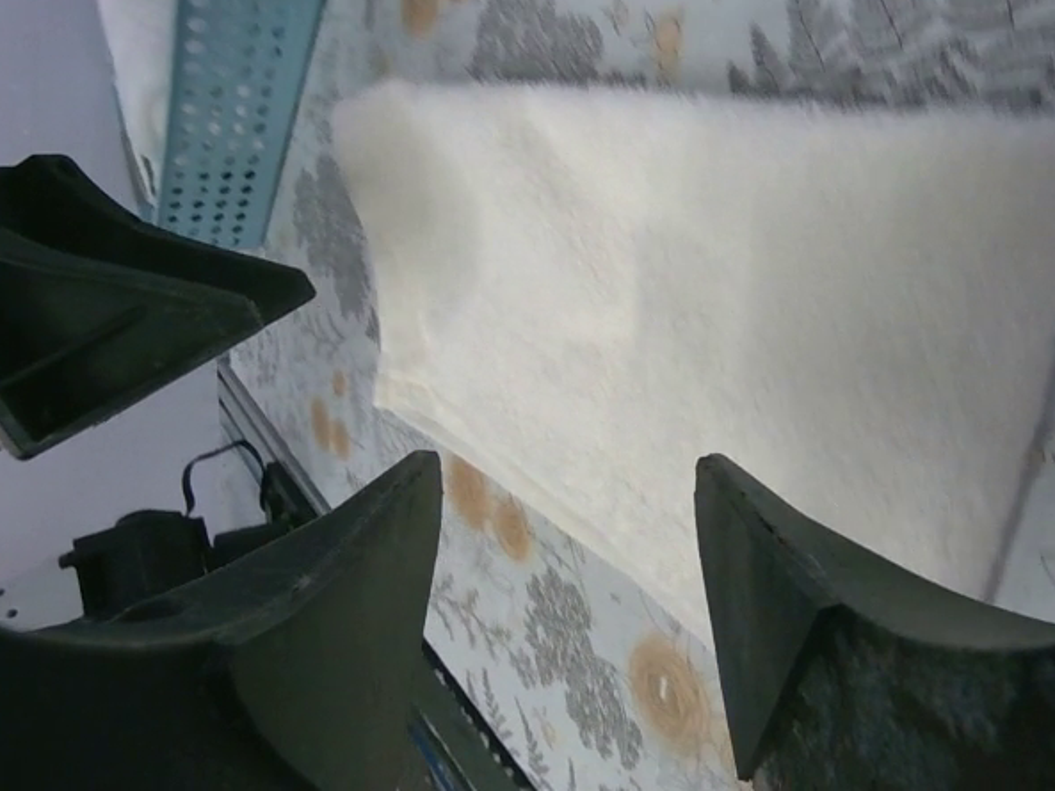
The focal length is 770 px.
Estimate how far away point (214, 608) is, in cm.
7.2
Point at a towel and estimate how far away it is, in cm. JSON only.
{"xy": [749, 279], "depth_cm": 21.8}
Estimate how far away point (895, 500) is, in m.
0.194
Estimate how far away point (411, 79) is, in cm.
38.2
